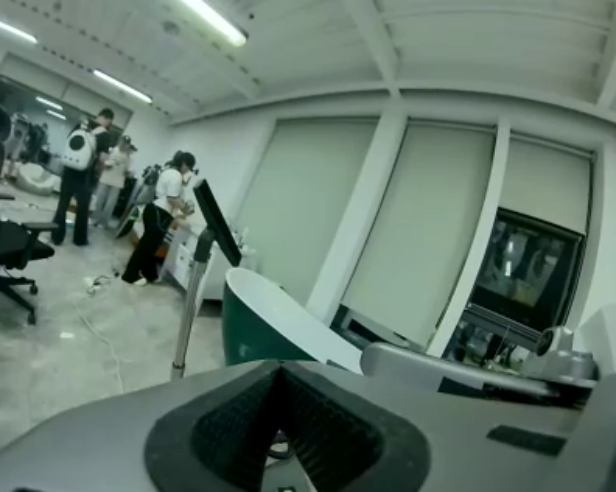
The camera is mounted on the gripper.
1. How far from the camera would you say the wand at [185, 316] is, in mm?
~562 mm
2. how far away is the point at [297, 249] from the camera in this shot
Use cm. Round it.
~241 cm
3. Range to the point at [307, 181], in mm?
~2558 mm
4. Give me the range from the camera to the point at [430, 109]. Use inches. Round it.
~72 in
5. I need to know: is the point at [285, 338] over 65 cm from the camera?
yes
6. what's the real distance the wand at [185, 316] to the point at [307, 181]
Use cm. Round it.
~222 cm
